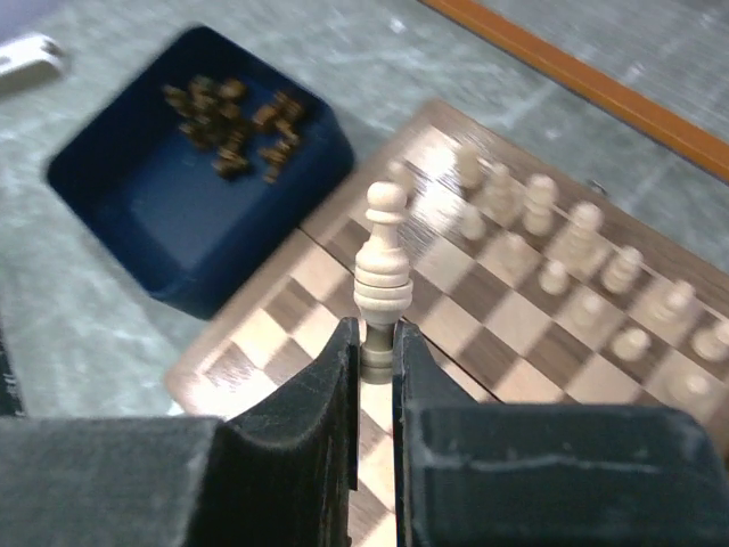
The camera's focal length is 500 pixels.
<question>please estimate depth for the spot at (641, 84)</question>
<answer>355 millimeters, roughly.</answer>
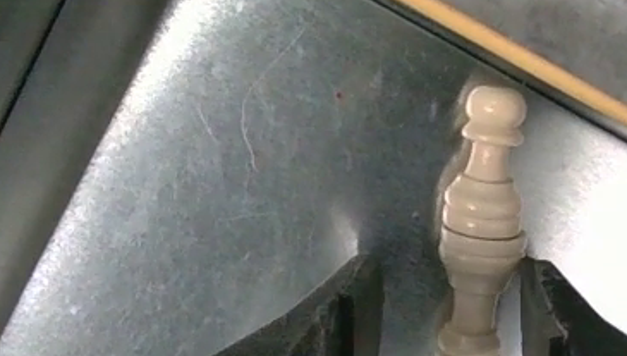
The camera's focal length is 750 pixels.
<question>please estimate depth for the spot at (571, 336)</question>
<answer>93 millimeters, roughly.</answer>
